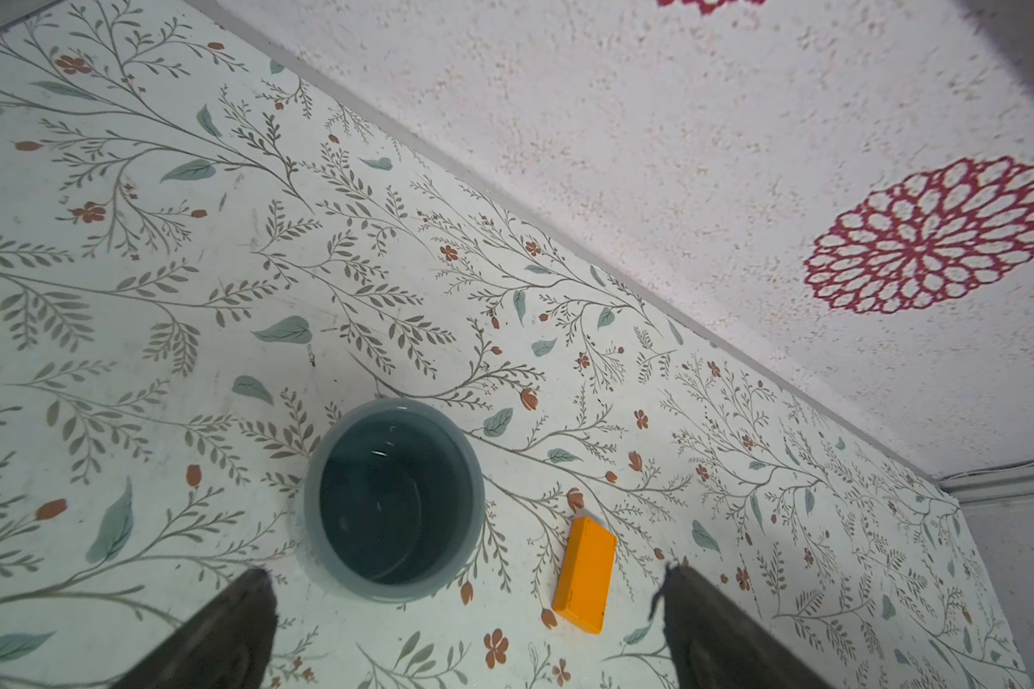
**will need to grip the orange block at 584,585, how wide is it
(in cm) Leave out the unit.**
3.3

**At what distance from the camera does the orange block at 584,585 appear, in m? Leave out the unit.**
0.257

